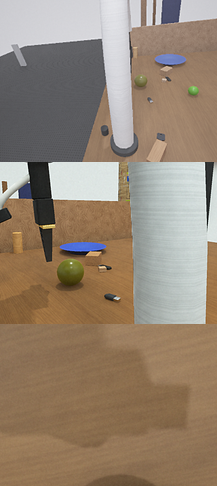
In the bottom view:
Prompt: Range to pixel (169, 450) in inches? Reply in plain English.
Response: I'd say 7.0 inches.

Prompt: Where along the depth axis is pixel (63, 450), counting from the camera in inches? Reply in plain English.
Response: The camera is 7.1 inches from pixel (63, 450).

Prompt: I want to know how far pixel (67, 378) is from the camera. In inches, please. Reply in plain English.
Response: Roughly 6.6 inches from the viewpoint.

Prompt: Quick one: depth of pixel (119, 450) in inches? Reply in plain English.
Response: Depth: 7.0 inches.

